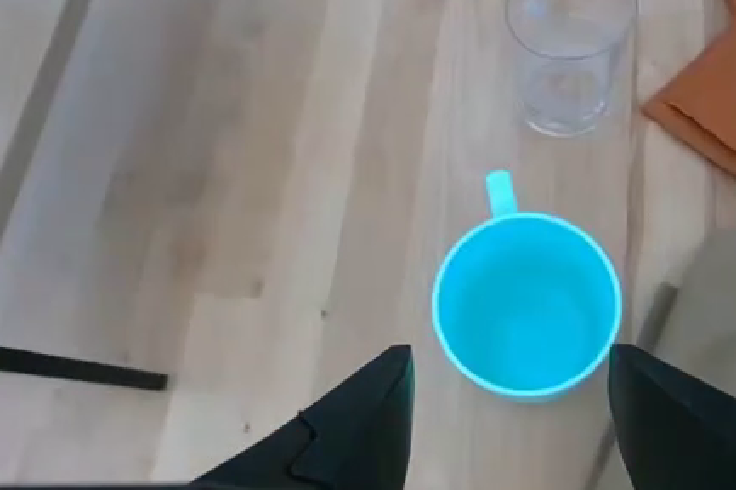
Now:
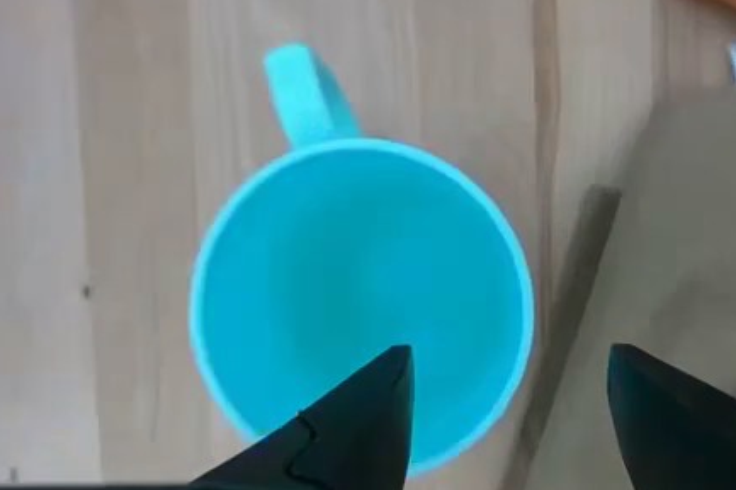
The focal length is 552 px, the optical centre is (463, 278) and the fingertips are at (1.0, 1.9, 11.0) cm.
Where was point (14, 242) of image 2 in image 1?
[288, 278]
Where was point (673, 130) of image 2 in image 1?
[717, 251]
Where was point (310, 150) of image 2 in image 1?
[509, 216]
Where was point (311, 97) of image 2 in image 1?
[508, 192]
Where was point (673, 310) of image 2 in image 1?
[714, 360]
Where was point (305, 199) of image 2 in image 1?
[495, 248]
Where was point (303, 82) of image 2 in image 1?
[504, 185]
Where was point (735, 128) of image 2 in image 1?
out of view
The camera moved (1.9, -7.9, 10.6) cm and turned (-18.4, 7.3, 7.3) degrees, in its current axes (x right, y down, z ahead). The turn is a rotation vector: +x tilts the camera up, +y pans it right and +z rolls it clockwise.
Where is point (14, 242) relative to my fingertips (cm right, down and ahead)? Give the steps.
Match in image 1: (288, 278)
Lens distortion: small
Without the rotation = (288, 278) rotated by (18.4, -7.3, -7.3) degrees = (185, 120)
Shift in x = 185 - 14 = 171 px
Pixels from centre = 185 - 463 = -278 px
Depth = (focal length × move right - pixels from centre × move ahead) / shift = (552 × 1.9 - (-278) × 10.6) / 171 = (1048.8 - (-2946.8)) / 171 = 3995.6 / 171 = 23.4 cm
Right of the camera ≈ -19.3 cm
Down from the camera ≈ -1.5 cm
From the fingertips = (right, down, depth) - fingertips = (-19.3, -1.5, 23.4) - (1.0, 1.9, 11.0) = (-20.3, -3.4, 12.4) cm
Between the fingers? no
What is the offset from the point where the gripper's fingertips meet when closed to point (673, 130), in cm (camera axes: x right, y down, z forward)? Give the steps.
Match in image 1: (717, 251)
Lens distortion: small
Without the rotation = (717, 251) rotated by (18.4, -7.3, -7.3) degrees = (635, 41)
Shift in y = 41 - 130 = -89 px
Pixels from centre = 41 - 278 = -237 px
Depth = (focal length × move down - pixels from centre × move ahead) / shift = (552 × (-7.9) - (-237) × 10.6) / (-89) = (-4360.8 - (-2512.2)) / (-89) = -1848.6 / (-89) = 20.8 cm
Right of the camera = (x - centre x) × depth / focal length = (673 - 463) × 20.8 / 552 = 7.9 cm
Down from the camera = (y - centre y) × depth / focal length = (130 - 278) × 20.8 / 552 = -5.6 cm
From the fingertips = (right, down, depth) - fingertips = (7.9, -5.6, 20.8) - (1.0, 1.9, 11.0) = (6.9, -7.5, 9.8) cm
Between the fingers? no
